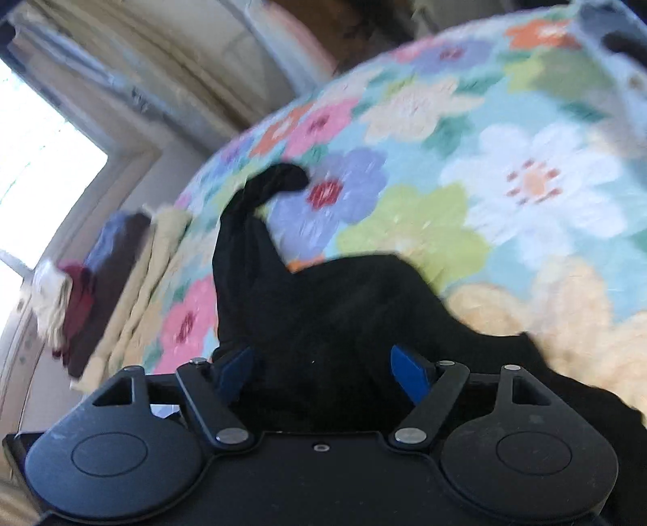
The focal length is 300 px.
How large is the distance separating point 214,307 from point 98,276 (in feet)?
1.089

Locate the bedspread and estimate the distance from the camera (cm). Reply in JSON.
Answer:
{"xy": [525, 182], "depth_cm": 18.5}

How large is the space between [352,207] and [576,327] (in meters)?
0.220

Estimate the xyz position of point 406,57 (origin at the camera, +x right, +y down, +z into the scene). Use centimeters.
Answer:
(17.4, -46.1, 47.6)

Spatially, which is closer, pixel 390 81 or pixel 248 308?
pixel 248 308

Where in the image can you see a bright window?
(32, 161)

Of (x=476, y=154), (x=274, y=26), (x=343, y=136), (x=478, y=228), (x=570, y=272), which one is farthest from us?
(x=274, y=26)

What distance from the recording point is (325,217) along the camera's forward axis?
299 millimetres

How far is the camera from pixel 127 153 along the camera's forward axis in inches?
42.54

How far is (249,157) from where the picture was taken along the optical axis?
1.937 ft

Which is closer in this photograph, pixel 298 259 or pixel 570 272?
pixel 570 272

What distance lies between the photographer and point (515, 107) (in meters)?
0.231

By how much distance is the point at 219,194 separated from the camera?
0.560 metres

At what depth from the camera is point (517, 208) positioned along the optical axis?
0.589 feet

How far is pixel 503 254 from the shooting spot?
17.0cm

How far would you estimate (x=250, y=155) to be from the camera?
590 millimetres

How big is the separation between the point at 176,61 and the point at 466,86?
1.265 m

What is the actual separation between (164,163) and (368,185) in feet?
4.275

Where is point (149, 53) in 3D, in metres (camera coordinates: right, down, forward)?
(-0.730, -0.968, 0.841)
